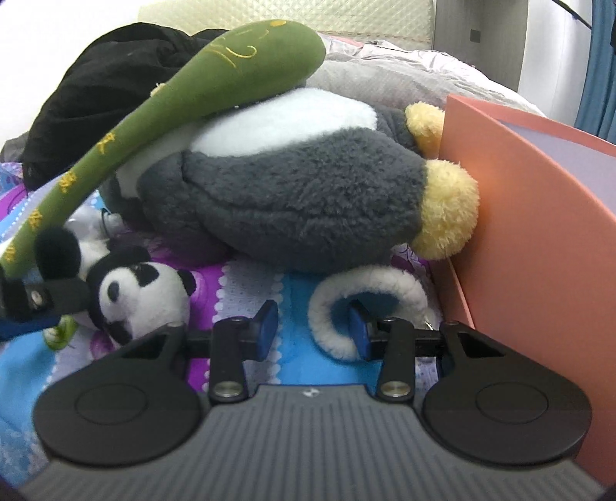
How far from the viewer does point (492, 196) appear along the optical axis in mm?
114

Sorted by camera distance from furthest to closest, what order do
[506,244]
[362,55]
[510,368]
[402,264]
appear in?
[362,55], [402,264], [506,244], [510,368]

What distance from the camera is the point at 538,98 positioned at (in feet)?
3.911

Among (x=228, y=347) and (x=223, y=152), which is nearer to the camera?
(x=228, y=347)

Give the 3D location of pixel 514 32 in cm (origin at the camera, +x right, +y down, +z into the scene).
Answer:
(118.7, -120.9, 102.1)

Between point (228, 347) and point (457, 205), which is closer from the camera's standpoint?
point (228, 347)

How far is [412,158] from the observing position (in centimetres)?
13.3

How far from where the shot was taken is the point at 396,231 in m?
0.125

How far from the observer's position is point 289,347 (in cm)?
15.6

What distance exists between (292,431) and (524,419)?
0.156 ft

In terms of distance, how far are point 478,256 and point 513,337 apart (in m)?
0.048

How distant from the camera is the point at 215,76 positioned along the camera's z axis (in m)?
0.157

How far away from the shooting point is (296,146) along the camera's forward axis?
0.136 meters

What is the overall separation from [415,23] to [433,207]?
182.6 centimetres

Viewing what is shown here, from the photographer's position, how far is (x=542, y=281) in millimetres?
76

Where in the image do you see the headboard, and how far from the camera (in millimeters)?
(293, 15), 1251 millimeters

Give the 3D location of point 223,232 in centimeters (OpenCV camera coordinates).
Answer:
(-5.0, -0.3, 15.5)

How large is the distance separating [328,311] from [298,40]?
0.181m
